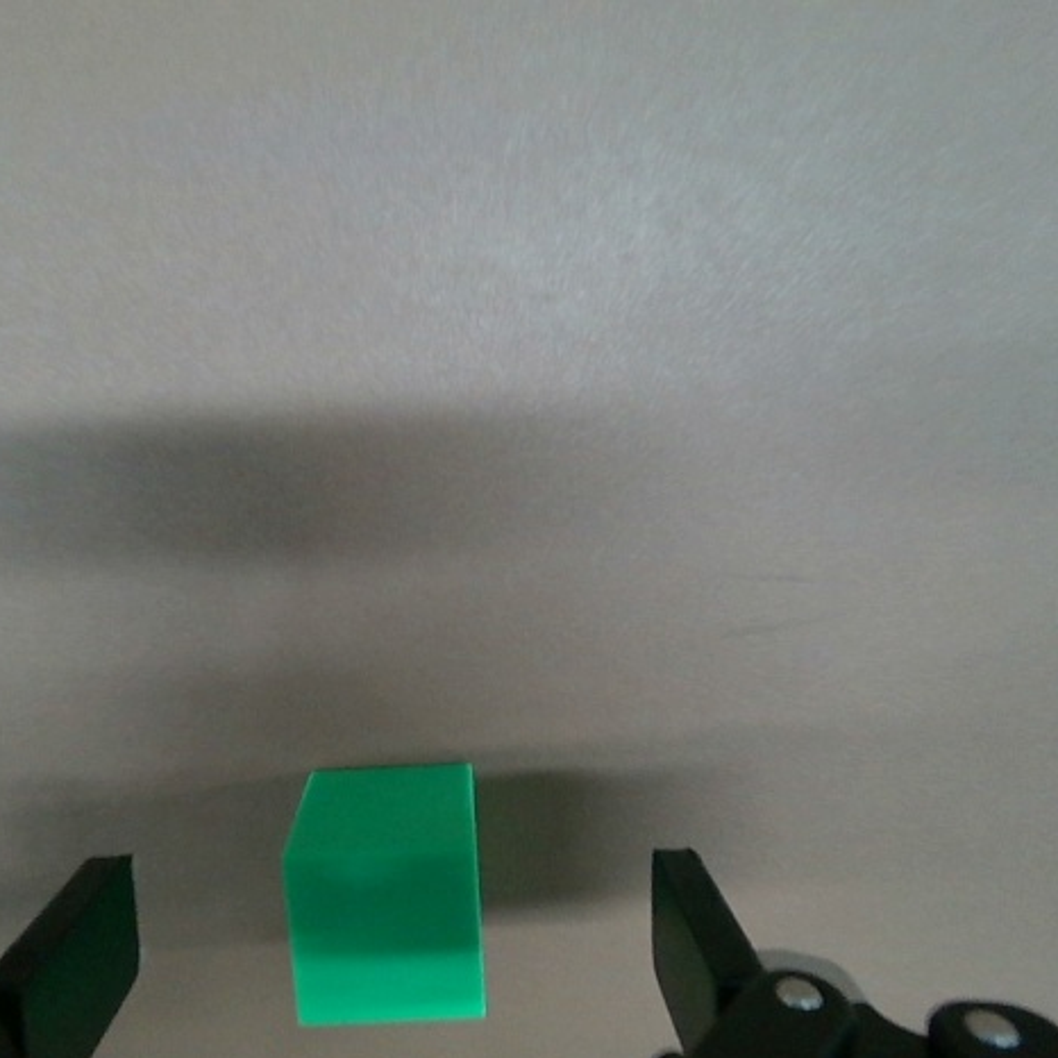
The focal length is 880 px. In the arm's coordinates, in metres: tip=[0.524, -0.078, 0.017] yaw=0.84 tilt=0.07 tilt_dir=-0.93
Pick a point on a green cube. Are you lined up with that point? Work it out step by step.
Green cube: at (387, 895)
Spot straight below the gripper: (395, 868)
Offset right in the image ≈ -0.001 m
Offset up in the image ≈ 0.004 m
Image right, in the arm's axes = (cos(yaw), sin(yaw)) = (cos(0.84), sin(0.84)) = (0.667, 0.745)
Image up, in the arm's axes = (-sin(yaw), cos(yaw)) = (-0.745, 0.667)
Move = offset right × image right + offset up × image up = -0.001 × (0.667, 0.745) + 0.004 × (-0.745, 0.667) = (-0.004, 0.002) m
Goal = tip + move = (0.524, -0.078) + (-0.004, 0.002) = (0.520, -0.076) m
Distance to move = √((-0.004)² + 0.002²) = 0.004 m
Lined up (within 0.02 m)? 0.004 < 0.02, so yes
